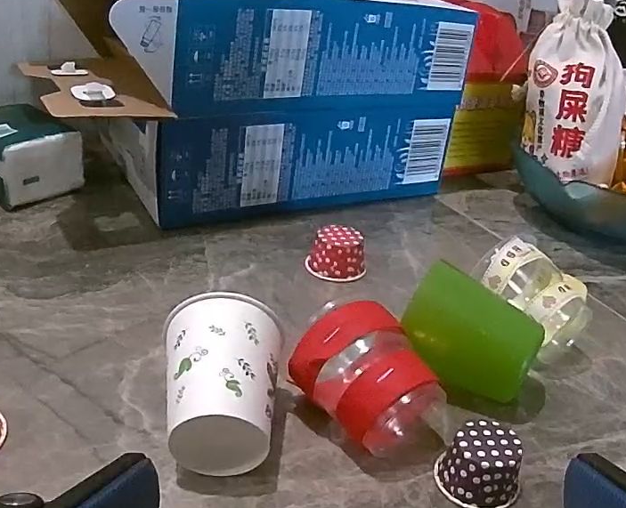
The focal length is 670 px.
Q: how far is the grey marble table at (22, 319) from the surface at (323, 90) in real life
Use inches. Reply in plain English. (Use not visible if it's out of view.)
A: Straight-line distance, the surface at (323, 90) to the grey marble table at (22, 319): 12.5 inches.
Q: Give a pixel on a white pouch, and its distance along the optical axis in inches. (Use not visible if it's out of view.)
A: (573, 100), 23.3 inches
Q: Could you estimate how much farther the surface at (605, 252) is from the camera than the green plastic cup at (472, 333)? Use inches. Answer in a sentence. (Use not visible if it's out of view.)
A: The camera's distance to the surface at (605, 252) is greater than its distance to the green plastic cup at (472, 333) by 9.6 inches.
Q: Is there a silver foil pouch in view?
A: No.
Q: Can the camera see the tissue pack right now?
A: Yes.
